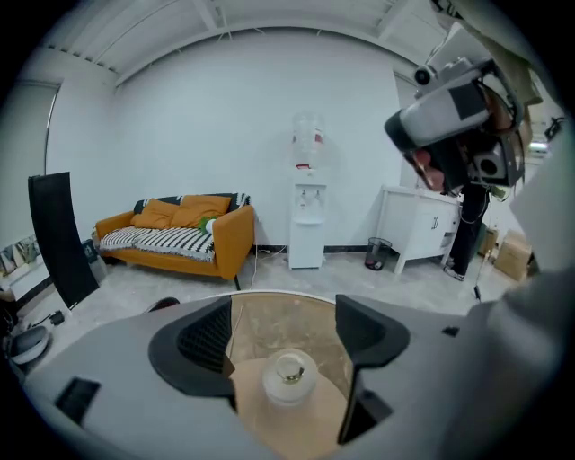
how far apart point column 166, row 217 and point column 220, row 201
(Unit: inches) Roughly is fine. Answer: approximately 24 in
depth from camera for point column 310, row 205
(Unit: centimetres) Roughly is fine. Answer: approximately 110 cm
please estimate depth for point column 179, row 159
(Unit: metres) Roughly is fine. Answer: approximately 1.19 m
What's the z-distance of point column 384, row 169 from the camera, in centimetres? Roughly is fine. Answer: approximately 128 cm
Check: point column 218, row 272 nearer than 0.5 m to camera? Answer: no
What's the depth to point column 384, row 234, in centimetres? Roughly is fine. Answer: approximately 138 cm
